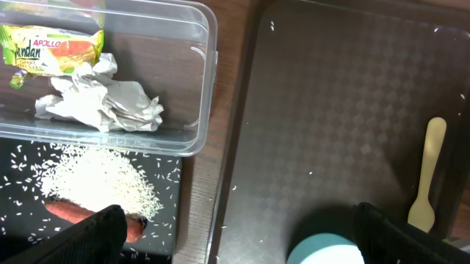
three-part gripper move to the yellow spoon:
23.8 centimetres right, then 16.0 centimetres down, then 15.6 centimetres forward
planar TCP move to the snack wrapper at (48, 50):
22.1 centimetres left, then 3.6 centimetres up
left/right shift for the sausage at (74, 213):
21.2 centimetres left
the sausage at (74, 213) depth along approach from fingertips:
15.9 centimetres
